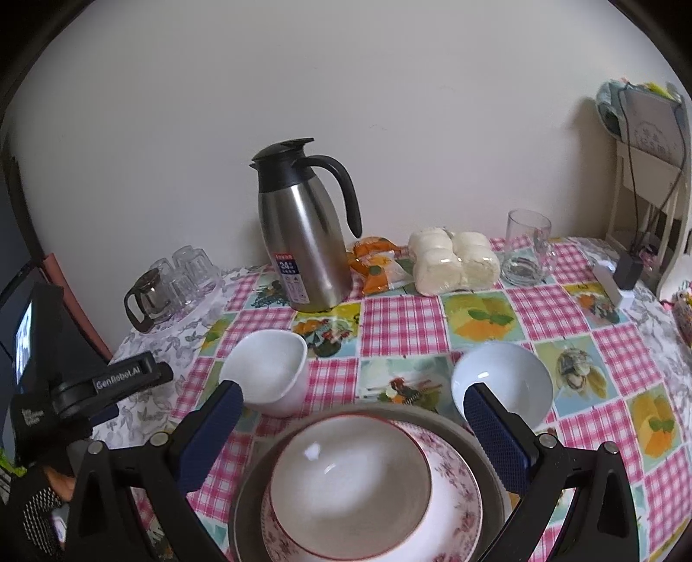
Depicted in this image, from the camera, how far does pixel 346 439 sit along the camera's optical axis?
20.1 centimetres

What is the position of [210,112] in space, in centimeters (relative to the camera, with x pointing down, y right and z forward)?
(-43.3, -31.5, 41.9)

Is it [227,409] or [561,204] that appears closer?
[227,409]

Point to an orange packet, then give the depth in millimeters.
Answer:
(376, 264), 451 millimeters

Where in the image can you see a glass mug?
(525, 248)

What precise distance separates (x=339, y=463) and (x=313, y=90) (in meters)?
0.600

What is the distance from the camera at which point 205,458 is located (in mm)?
70

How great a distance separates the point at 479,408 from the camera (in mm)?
91

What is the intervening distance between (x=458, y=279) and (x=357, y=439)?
0.300 m

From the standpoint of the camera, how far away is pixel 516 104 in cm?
35.5

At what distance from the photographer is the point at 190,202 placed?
555 mm

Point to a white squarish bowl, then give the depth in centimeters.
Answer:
(270,368), 35.9 centimeters

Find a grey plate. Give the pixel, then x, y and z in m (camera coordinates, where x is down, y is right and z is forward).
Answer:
(436,419), at (0.102, 0.076, 0.213)

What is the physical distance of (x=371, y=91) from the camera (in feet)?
1.289

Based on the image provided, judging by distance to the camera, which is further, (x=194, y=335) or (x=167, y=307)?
(x=167, y=307)

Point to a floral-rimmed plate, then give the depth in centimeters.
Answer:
(459,488), 17.2 centimeters

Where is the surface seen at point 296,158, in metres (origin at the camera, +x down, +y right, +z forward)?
(-0.206, -0.077, 0.329)

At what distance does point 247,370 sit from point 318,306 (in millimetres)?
165

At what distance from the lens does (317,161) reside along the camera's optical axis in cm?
32.4

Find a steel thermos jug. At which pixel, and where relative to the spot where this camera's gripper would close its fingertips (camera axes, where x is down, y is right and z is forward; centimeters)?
(303,241), offset (-12.9, -7.1, 25.1)

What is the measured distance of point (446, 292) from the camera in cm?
42.2

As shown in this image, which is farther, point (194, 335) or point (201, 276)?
point (201, 276)

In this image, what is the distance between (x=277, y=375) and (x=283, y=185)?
0.885 ft
